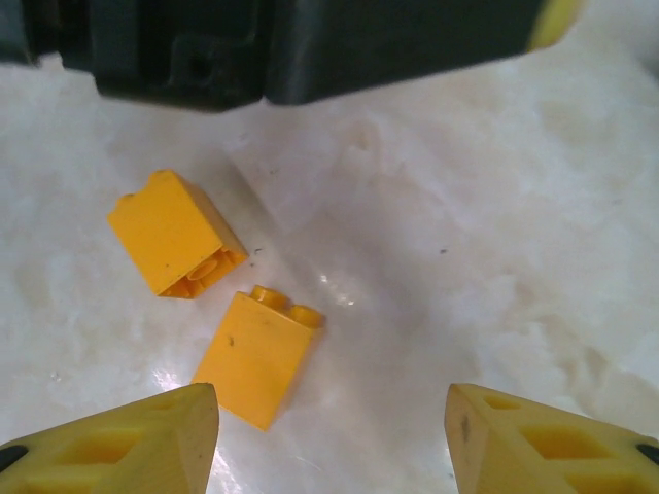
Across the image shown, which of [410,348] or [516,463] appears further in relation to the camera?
[410,348]

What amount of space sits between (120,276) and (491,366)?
164 millimetres

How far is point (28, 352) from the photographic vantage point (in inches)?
7.15

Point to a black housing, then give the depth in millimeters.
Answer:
(288, 41), 46 millimeters

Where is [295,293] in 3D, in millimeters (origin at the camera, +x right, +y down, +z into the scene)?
(-15, 18, 173)

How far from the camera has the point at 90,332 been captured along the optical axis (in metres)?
0.18

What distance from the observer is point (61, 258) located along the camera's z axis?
187mm

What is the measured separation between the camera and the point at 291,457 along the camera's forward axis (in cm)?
16.3

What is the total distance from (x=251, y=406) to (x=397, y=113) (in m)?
0.14

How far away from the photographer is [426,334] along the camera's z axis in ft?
0.54

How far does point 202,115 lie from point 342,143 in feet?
0.23

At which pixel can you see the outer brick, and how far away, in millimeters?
(174, 232), 151 millimeters

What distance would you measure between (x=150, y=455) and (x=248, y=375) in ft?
0.26

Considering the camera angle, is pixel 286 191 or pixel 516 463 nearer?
pixel 516 463

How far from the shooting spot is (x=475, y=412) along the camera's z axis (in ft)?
0.25

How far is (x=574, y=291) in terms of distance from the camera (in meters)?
0.16

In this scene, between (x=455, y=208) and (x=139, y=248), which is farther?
(x=455, y=208)

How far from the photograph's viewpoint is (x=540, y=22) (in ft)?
0.17

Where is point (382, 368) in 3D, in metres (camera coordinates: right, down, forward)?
(0.021, 0.048, 0.165)
